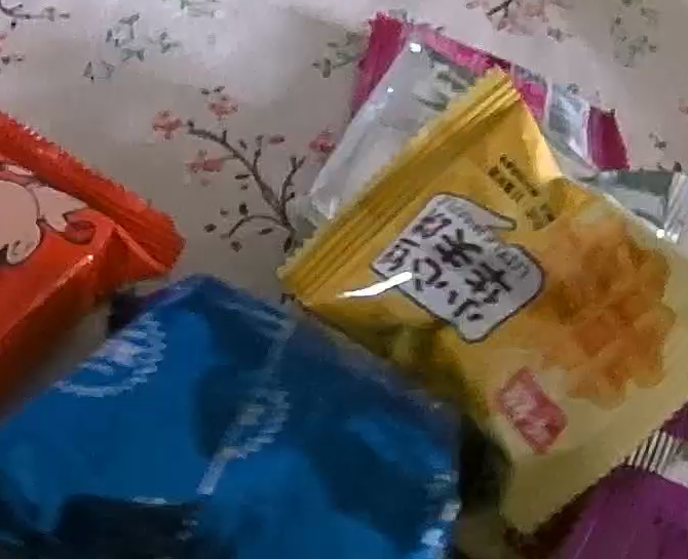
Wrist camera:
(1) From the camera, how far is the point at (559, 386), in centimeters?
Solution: 14.0 centimeters
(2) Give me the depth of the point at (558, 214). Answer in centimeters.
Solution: 15.6 centimeters
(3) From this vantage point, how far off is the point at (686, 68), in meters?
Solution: 0.297 meters
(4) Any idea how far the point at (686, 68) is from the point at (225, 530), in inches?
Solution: 11.2 inches
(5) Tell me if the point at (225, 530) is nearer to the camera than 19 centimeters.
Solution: yes
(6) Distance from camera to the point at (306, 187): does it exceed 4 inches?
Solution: yes
